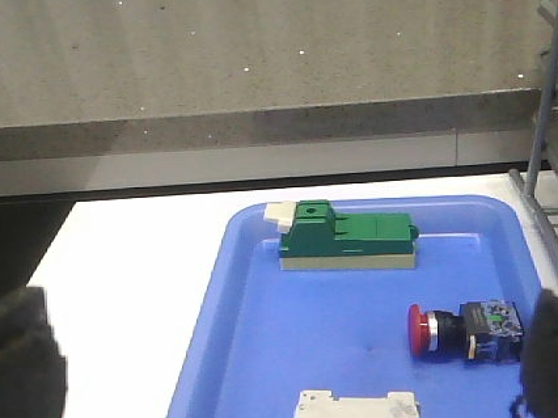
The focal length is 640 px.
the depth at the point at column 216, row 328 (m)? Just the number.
0.49
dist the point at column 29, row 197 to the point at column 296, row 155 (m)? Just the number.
0.31
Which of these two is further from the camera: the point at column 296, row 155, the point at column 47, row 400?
point at column 296, row 155
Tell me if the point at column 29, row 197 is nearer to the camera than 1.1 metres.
yes
